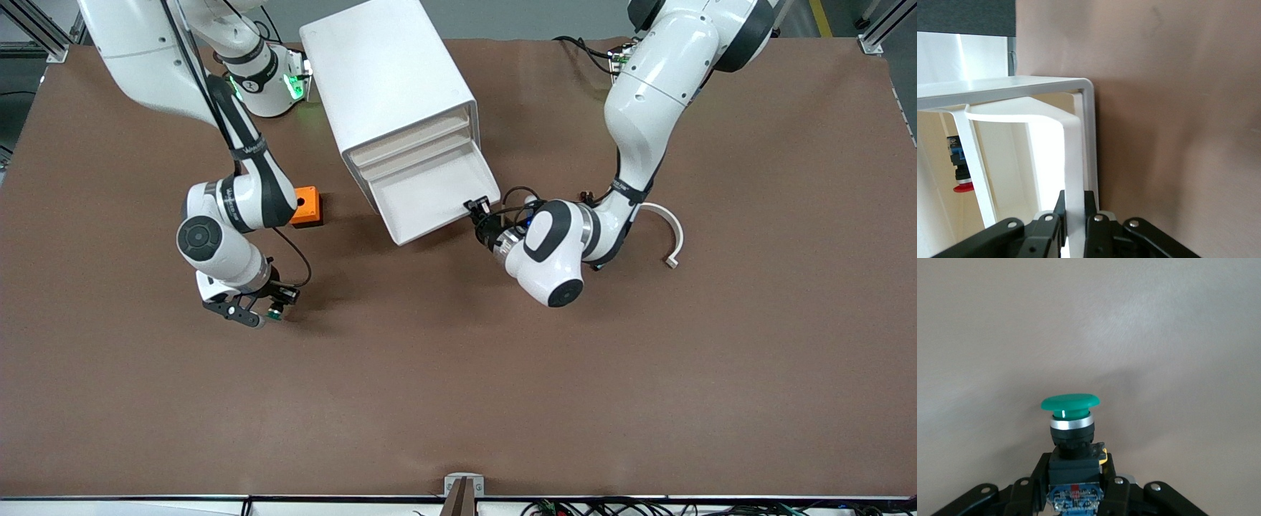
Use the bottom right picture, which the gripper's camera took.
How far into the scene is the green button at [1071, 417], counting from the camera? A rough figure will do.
About 13 cm
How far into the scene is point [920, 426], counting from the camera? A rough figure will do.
About 20 cm
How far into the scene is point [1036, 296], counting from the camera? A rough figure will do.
About 18 cm
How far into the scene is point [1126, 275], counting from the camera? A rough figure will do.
About 18 cm
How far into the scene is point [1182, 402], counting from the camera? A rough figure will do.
About 20 cm
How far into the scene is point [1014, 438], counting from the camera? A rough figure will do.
About 20 cm
